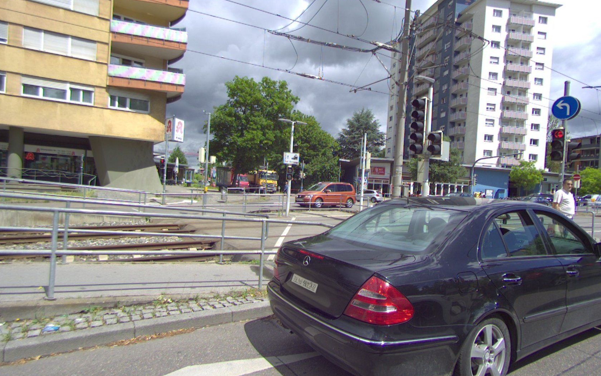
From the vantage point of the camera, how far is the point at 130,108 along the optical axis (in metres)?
23.4

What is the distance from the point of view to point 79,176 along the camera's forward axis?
20.7 m

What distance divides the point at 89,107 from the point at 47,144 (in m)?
5.24

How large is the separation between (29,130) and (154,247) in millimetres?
22620

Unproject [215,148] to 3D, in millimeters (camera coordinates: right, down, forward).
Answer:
(-7769, -3430, 31546)

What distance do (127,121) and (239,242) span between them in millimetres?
18857

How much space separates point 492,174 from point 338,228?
223 feet

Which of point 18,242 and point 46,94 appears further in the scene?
point 46,94

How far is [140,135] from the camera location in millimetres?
23614

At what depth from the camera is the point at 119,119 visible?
23.0m

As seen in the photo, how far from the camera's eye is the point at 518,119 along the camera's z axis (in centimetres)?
6817

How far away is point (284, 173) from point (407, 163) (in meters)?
24.8

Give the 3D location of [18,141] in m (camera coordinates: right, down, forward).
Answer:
(-17.53, -2.75, 21.19)

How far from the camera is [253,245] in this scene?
7.96 m

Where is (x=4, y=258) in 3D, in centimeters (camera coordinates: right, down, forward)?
(-575, 131, 660)

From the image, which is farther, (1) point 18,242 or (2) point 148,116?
(2) point 148,116

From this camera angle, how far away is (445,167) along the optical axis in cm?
5003

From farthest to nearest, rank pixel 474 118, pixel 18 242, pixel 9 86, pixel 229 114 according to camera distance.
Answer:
pixel 474 118
pixel 229 114
pixel 9 86
pixel 18 242

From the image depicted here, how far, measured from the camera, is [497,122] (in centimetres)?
6679

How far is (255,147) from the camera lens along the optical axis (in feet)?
99.5

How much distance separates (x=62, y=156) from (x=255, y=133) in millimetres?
14482

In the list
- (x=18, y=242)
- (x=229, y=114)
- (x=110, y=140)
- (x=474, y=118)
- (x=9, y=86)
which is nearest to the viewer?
(x=18, y=242)

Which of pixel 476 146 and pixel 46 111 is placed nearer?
pixel 46 111
